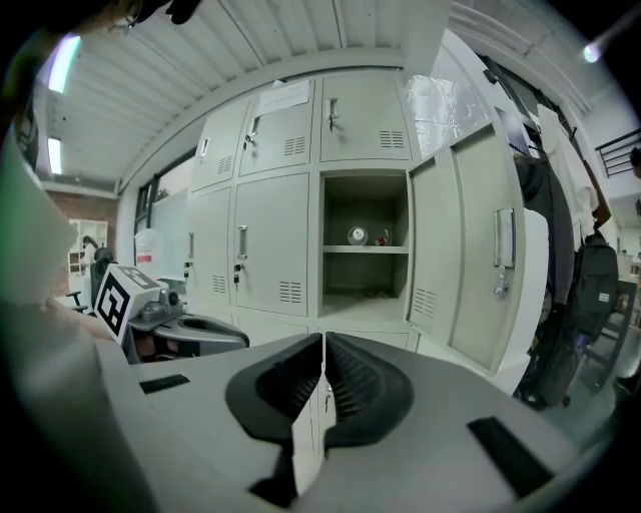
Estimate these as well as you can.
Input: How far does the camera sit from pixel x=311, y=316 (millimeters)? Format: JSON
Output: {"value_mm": 426}
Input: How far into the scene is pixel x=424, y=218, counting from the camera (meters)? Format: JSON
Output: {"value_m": 0.347}
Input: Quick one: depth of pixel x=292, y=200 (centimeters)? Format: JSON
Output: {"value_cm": 41.9}
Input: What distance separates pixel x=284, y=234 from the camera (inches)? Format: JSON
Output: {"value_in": 16.9}
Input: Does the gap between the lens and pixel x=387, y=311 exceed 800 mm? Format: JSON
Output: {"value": false}
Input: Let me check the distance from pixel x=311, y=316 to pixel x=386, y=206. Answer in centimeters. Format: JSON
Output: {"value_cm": 61.0}
